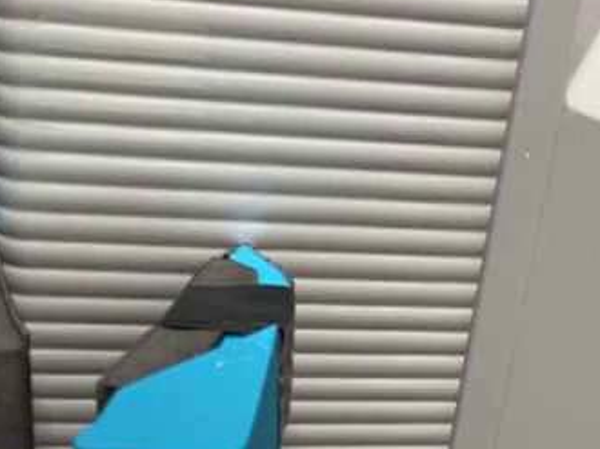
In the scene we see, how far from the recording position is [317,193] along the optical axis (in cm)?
19.5

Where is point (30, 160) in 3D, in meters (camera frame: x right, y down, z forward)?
(-0.060, -0.014, 0.186)

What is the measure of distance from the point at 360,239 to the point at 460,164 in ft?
0.100

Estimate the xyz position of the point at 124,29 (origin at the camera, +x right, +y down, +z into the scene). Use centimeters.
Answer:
(-3.8, -4.2, 17.6)

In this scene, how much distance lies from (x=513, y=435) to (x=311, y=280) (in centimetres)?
7.6

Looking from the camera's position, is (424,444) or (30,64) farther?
(424,444)

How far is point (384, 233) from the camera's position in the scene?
201 millimetres

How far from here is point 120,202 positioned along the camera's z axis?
7.54 inches

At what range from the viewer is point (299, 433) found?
0.727 feet

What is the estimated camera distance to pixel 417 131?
0.191 meters

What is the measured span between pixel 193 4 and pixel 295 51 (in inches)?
0.96

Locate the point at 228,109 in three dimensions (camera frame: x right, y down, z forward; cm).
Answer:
(-1.6, -2.6, 18.5)

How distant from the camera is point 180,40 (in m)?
0.178

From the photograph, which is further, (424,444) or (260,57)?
(424,444)

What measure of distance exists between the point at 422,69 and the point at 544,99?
0.101 ft

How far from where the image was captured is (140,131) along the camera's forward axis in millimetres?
185

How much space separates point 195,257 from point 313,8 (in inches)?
2.58

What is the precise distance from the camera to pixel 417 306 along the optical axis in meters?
0.210

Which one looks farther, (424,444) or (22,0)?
(424,444)

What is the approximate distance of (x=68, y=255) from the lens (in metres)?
0.196

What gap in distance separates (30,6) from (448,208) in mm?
106
